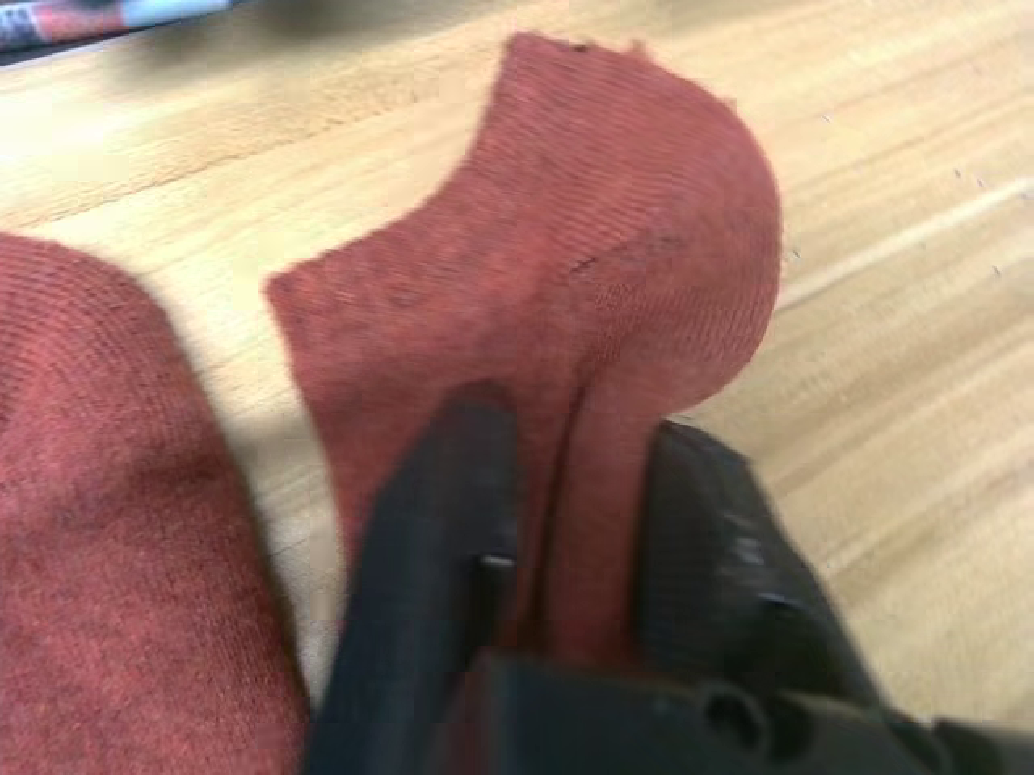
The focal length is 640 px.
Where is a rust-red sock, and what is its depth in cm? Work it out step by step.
Location: (587, 270)
Edge pixels: (337, 250), (700, 399)
Size in the image = √((700 − 337)² + (399 − 250)²) = 392 px
Real size ≈ 6.7 cm
Distance from the camera = focal length × real size / size in the image = 640 × 6.7 / 392 = 10.9 cm
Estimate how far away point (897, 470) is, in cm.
11.9
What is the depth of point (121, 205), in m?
0.126
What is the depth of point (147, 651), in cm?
8.2
